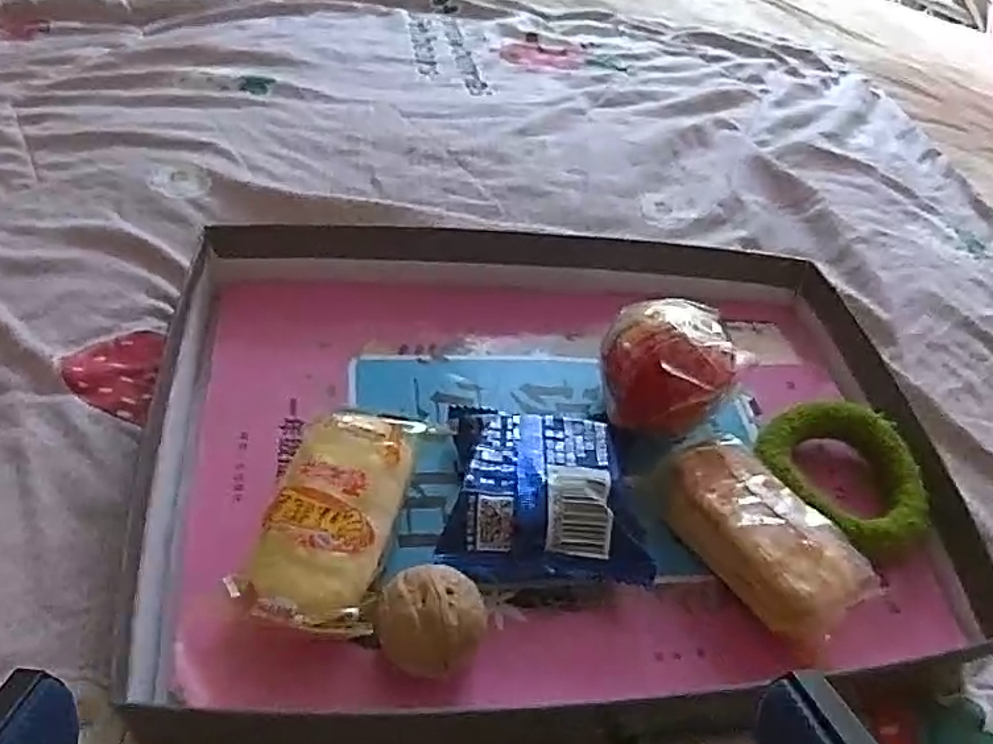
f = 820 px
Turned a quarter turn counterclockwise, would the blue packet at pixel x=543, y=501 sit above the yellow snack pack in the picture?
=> yes
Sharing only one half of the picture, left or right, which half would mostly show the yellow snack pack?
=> left
